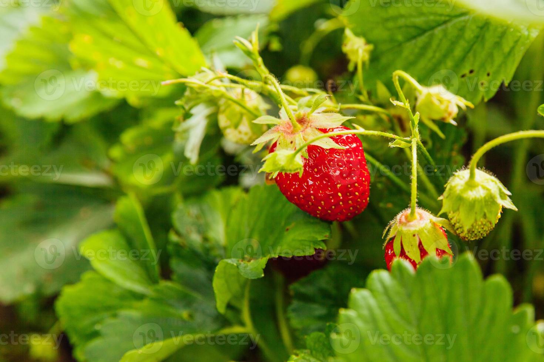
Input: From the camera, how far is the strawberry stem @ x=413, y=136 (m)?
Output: 0.192 meters
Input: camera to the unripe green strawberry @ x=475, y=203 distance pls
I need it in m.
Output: 0.184 meters
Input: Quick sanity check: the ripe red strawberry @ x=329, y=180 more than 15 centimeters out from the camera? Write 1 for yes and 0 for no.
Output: 1
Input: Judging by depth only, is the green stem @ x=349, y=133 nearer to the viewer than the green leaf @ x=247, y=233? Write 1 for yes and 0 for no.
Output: 1
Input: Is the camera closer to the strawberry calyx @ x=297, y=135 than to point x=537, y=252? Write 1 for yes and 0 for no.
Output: 1
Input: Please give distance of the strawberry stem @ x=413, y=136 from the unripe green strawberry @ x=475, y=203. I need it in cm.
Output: 2.5 centimeters
